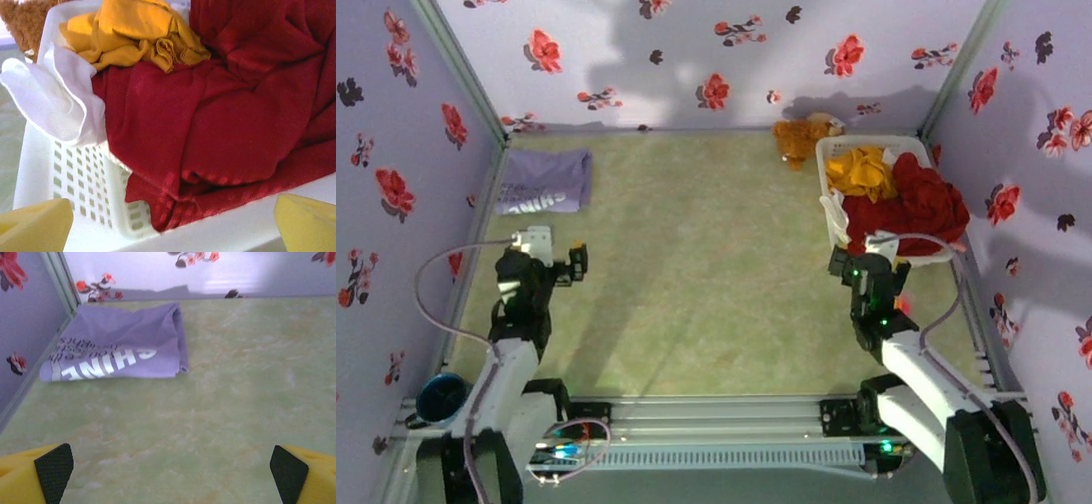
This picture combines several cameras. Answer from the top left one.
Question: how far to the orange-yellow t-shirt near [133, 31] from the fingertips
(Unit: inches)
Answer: 6.8 inches

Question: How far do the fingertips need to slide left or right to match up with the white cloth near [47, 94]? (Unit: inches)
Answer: left: 3.3 inches

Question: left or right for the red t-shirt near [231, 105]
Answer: right

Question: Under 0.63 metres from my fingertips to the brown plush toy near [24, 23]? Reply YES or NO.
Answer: YES

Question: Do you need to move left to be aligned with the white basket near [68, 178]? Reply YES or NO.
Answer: YES

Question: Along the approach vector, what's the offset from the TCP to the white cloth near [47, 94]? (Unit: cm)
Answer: 6.5 centimetres

